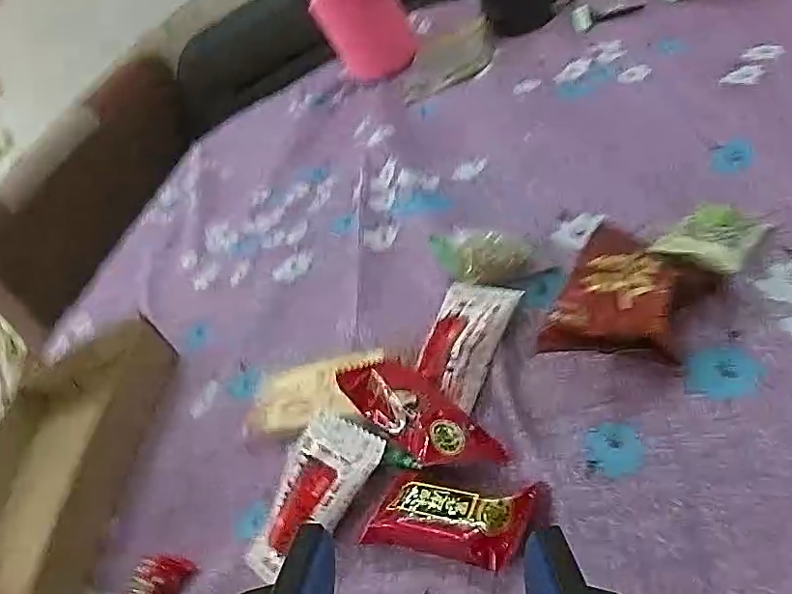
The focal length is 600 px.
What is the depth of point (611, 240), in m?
0.21
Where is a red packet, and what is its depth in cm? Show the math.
Position in the image: (394, 396)
Edges: (401, 446), (442, 392)
Apparent size = sqrt((442 - 401)**2 + (446 - 392)**2) = 68 px
Physical size ~ 2.5 cm
Distance = focal length * physical size / apparent size = 600 * 2.5 / 68 = 22.1 cm
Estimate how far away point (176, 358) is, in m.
0.38
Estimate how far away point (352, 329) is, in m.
0.29
